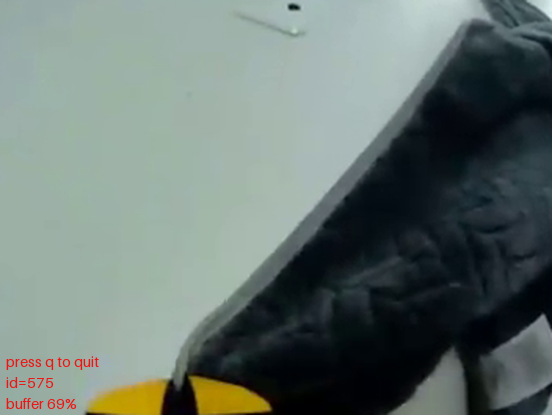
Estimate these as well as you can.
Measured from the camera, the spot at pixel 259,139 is 18.9 cm away.
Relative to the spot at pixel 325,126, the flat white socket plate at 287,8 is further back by 4.3 cm.
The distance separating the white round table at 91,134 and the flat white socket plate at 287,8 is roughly 18.4 cm.
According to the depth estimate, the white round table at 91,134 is 18.7 cm from the camera.
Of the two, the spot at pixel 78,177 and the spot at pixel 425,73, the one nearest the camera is the spot at pixel 78,177.
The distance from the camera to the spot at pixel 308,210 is 17.3 cm.
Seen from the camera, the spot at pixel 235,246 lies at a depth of 16.6 cm.
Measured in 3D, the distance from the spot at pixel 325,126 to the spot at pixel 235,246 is 9.0 cm.
